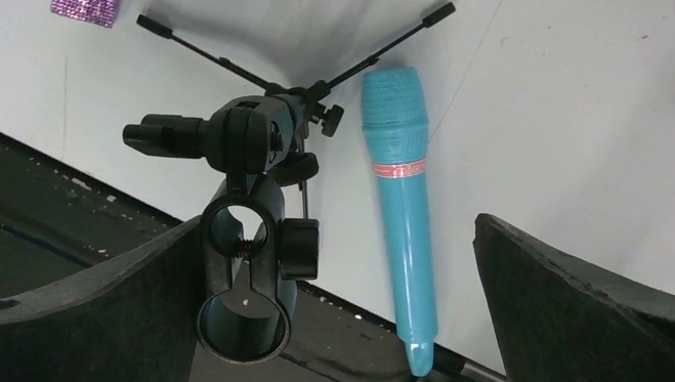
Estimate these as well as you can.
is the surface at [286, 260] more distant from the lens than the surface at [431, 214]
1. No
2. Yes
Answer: 1
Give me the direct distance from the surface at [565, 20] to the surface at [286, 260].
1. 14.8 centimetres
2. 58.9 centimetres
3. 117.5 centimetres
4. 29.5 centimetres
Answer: 4
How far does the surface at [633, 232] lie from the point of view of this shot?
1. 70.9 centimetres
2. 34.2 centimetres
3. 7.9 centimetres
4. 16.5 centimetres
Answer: 2
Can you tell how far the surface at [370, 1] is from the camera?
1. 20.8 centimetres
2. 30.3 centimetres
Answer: 2
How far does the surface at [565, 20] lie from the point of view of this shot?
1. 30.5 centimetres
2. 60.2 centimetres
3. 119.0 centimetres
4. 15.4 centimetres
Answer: 1
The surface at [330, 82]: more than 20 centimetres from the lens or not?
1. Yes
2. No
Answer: 1
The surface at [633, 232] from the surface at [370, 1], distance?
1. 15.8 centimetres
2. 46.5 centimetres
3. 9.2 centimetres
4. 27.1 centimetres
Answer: 4
